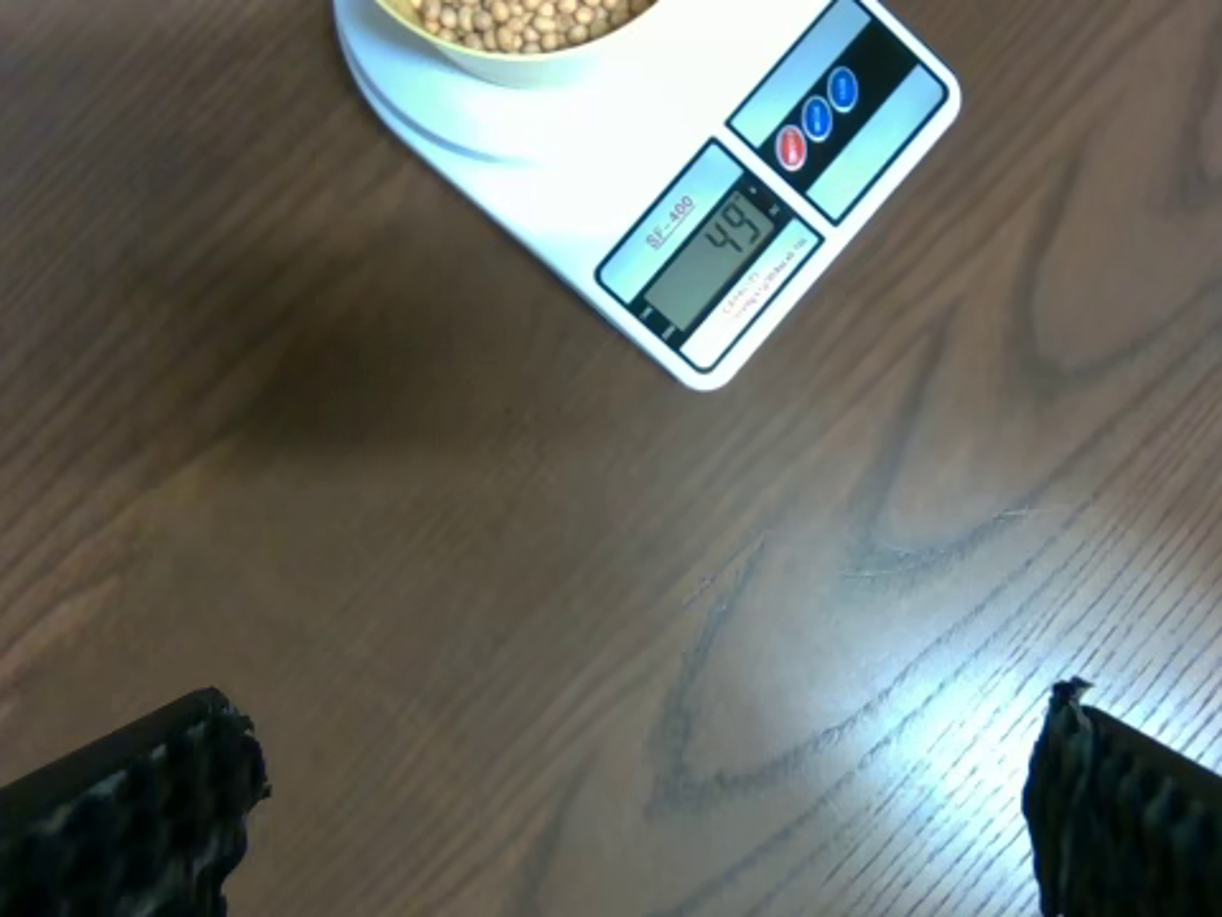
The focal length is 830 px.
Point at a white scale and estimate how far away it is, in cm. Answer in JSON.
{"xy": [688, 174], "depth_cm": 29.7}
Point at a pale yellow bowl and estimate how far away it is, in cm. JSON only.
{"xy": [553, 67], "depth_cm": 25.1}
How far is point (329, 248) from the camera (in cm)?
31.7
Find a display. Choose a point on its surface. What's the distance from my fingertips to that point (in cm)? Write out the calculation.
Where the fingertips would meet: at (639, 753), depth ≈ 9.5 cm
Display: at (734, 230), depth ≈ 29.9 cm
Forward = object depth - fingertip depth = 29.9 - 9.5 = 20.4 cm
Right of the fingertips ≈ 3.2 cm
Down from the fingertips ≈ -11.7 cm
Distance = sqrt(forward^2 + right^2 + down^2) = sqrt(20.4^2 + 3.2^2 + (-11.7)^2) = 23.7 cm
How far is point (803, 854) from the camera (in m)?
0.306
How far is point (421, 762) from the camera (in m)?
0.308
